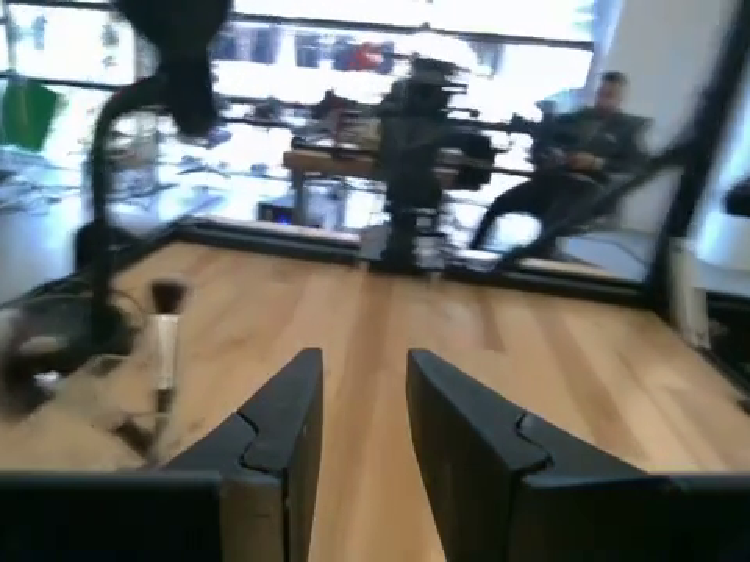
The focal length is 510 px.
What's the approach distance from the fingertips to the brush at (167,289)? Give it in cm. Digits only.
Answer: 20.4
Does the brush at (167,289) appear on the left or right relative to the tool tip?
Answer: left
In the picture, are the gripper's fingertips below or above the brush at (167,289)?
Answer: below
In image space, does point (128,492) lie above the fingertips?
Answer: no
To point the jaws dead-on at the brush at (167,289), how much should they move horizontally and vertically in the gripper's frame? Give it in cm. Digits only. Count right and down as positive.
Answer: [-10.9, 5.7]
